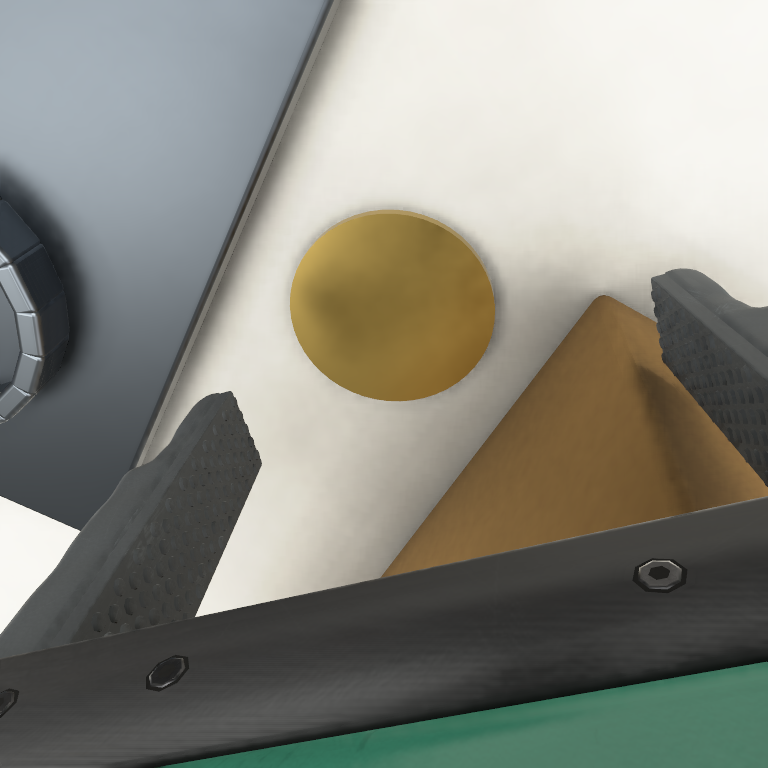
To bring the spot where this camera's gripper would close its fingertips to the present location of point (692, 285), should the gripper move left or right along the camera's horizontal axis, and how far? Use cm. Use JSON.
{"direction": "right", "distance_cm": 5.3}

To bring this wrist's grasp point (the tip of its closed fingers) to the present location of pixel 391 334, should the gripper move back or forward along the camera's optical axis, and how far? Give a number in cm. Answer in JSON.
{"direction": "forward", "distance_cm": 4.4}

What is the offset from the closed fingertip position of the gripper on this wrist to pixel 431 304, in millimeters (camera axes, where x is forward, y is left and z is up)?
(37, 0, 23)

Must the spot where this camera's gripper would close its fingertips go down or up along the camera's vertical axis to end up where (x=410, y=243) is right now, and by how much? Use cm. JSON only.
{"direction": "up", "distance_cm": 4.1}

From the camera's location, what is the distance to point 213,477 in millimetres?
164

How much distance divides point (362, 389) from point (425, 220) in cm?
6.3

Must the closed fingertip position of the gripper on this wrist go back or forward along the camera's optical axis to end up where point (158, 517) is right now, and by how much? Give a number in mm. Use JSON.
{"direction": "back", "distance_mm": 48}

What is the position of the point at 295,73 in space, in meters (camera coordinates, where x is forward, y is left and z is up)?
(0.180, 0.023, 0.080)

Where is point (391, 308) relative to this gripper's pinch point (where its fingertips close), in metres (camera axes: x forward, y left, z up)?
(0.039, 0.013, 0.022)

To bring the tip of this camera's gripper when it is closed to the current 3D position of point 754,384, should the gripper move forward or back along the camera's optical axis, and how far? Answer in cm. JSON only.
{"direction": "back", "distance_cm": 6.7}

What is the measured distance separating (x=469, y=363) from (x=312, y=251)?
62 mm

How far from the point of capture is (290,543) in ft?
0.945

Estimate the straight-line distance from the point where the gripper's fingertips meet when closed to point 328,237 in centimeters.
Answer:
6.1

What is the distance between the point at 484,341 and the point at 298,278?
6.3cm

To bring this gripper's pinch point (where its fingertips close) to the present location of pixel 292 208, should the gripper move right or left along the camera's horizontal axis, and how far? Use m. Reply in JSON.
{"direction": "left", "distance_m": 0.043}

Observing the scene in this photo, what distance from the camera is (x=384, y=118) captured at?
0.650 feet

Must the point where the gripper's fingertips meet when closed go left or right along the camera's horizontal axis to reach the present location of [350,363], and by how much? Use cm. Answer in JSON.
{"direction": "left", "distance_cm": 2.7}

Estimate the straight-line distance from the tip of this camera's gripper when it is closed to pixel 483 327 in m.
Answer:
0.045

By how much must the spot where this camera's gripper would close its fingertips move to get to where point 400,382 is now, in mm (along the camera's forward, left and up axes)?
(53, 10, -1)

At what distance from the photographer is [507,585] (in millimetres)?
70
